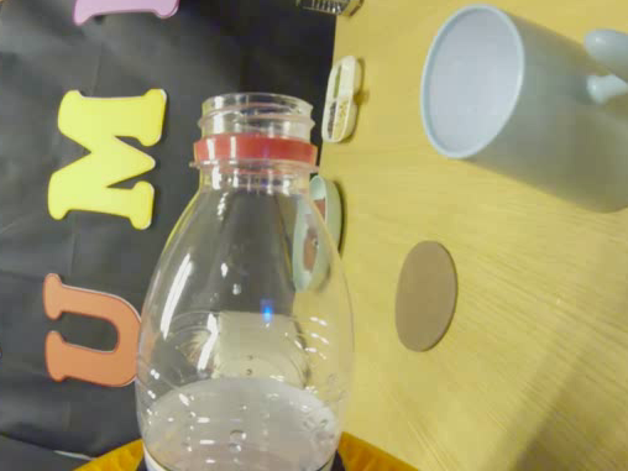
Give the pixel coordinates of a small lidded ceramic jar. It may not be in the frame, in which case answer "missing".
missing
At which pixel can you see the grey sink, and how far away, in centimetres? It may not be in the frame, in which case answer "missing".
missing
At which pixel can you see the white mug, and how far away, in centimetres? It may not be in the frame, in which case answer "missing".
(542, 115), 12.3 centimetres
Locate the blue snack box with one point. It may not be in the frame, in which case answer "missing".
missing
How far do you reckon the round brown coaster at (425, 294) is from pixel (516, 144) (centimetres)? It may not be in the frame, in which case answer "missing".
Approximately 19.5 centimetres.
